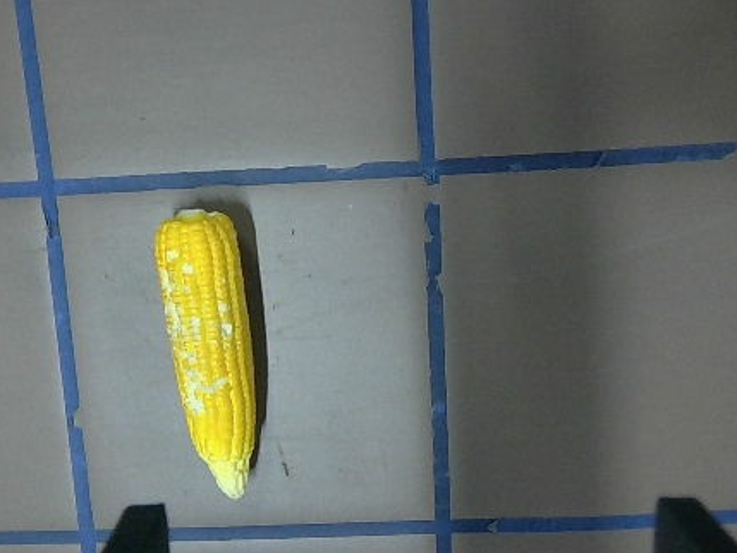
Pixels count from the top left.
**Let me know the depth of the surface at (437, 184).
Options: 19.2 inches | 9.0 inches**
19.2 inches

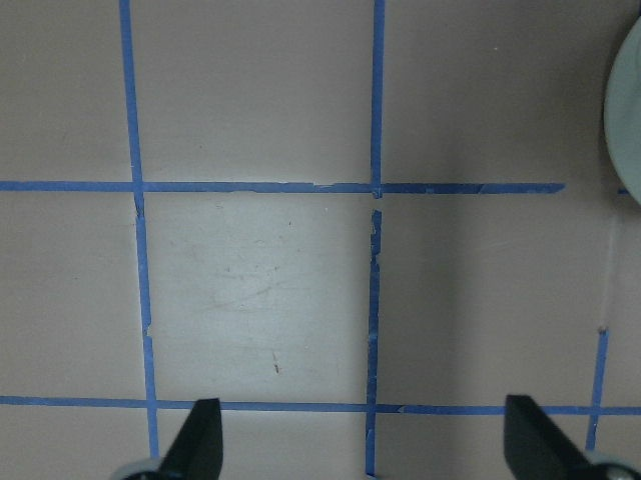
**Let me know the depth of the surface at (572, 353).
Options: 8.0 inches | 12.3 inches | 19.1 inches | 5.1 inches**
19.1 inches

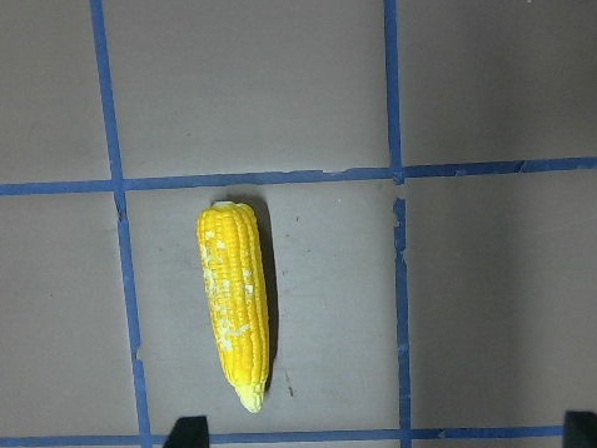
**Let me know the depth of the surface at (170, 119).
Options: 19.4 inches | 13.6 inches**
19.4 inches

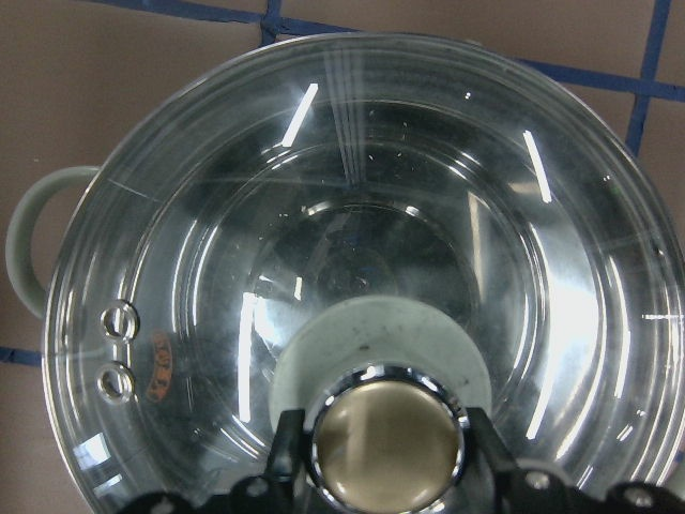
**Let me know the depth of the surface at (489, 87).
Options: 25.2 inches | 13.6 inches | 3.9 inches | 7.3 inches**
7.3 inches

